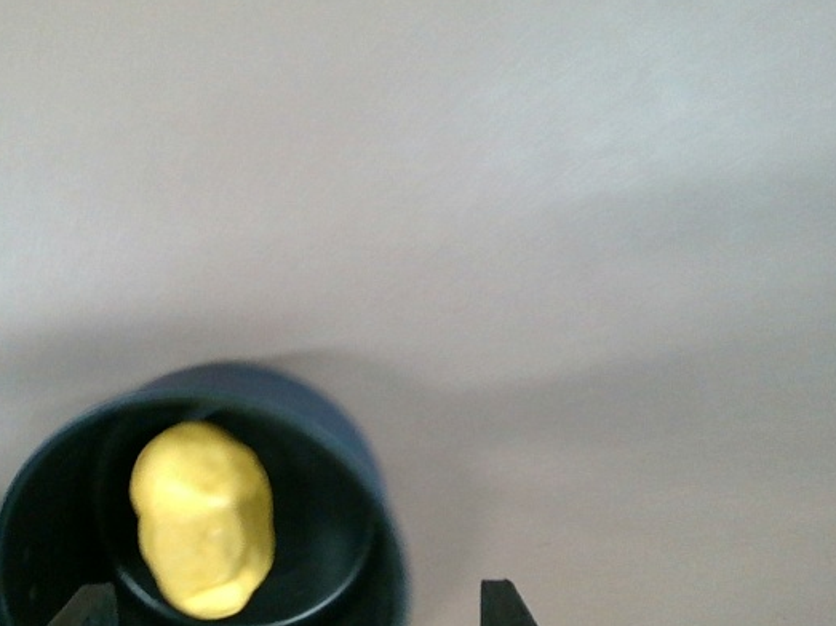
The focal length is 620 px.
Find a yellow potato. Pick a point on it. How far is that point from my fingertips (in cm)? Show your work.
Where the fingertips would meet: at (299, 591), depth ~ 16.4 cm
Yellow potato: at (199, 484), depth ~ 27.7 cm
Forward = object depth - fingertip depth = 27.7 - 16.4 = 11.3 cm
Right of the fingertips ~ -5.2 cm
Down from the fingertips ~ -0.7 cm
Straight-line distance = sqrt(forward**2 + right**2 + down**2) = sqrt(11.3**2 + (-5.2)**2 + (-0.7)**2) = 12.5 cm
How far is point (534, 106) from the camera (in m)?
0.286
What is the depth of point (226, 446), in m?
0.298
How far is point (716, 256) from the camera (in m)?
0.298
